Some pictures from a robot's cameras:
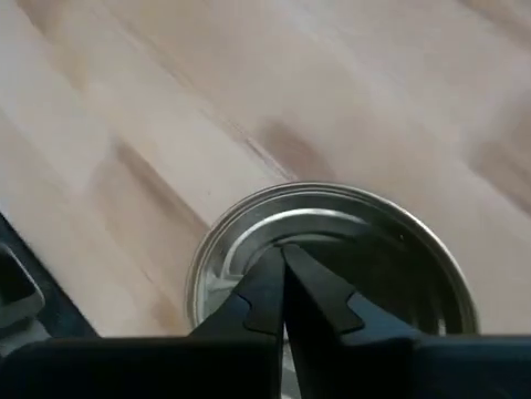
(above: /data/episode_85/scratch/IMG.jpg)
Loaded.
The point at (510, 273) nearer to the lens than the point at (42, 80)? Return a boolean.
true
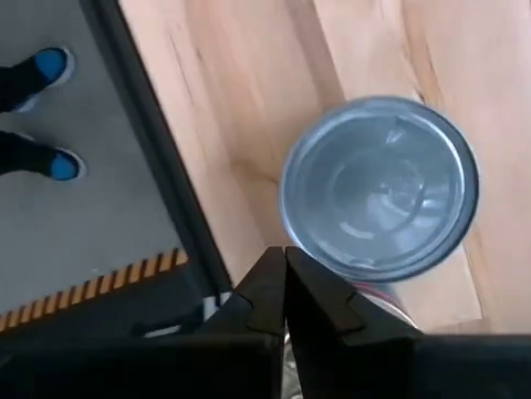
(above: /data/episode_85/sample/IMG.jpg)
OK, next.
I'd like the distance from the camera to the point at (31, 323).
roughly 1.278 metres
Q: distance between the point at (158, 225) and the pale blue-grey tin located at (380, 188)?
roughly 1.068 metres
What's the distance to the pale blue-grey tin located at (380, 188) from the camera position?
roughly 0.159 metres
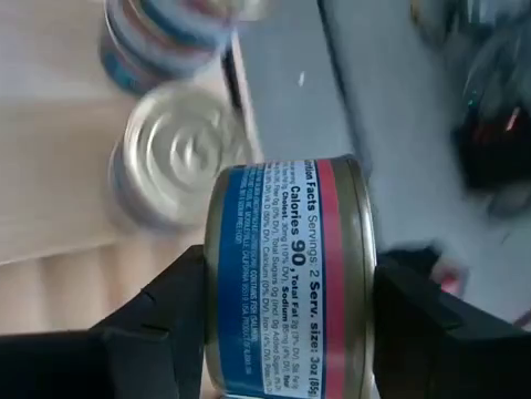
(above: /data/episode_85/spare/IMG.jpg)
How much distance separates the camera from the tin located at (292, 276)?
roughly 0.087 metres
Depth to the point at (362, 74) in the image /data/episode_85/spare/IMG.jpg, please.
roughly 2.024 metres
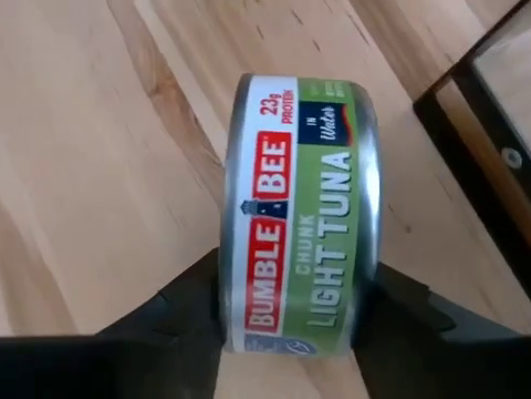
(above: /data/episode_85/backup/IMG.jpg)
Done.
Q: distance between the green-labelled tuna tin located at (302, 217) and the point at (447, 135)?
roughly 0.102 metres
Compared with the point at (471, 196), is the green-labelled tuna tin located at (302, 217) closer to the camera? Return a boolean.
true
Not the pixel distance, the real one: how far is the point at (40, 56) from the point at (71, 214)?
roughly 0.081 metres
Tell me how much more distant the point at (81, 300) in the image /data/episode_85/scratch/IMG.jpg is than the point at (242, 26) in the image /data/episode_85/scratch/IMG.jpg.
roughly 0.032 metres
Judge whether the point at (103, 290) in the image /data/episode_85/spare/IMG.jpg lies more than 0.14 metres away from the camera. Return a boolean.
true
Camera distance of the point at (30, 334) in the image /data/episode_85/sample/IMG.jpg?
roughly 1.291 metres
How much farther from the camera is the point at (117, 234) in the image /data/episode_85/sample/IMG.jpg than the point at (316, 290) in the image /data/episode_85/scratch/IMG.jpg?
1.093 metres
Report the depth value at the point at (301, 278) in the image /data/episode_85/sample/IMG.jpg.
roughly 0.083 metres
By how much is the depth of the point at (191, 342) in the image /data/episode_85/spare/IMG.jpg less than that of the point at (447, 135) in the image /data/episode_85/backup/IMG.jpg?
0.075 metres
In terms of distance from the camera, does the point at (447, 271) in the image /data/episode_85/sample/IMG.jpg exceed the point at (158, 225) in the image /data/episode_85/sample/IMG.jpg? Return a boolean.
false
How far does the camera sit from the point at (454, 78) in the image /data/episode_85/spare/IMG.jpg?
roughly 2.646 metres
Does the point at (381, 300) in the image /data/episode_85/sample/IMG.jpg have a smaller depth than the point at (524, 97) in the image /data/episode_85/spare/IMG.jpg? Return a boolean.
true
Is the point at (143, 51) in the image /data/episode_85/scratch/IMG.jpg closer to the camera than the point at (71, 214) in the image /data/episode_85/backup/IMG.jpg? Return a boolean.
true
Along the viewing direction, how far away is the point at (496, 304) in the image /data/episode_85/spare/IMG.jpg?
roughly 2.332 metres
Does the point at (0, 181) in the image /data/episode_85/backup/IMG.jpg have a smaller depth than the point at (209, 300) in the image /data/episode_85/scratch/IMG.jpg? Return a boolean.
false
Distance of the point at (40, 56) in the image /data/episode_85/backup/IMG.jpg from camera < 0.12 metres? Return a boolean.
false
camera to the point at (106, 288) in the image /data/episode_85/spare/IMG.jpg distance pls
roughly 0.284 metres
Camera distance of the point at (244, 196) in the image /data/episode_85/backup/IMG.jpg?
roughly 0.077 metres
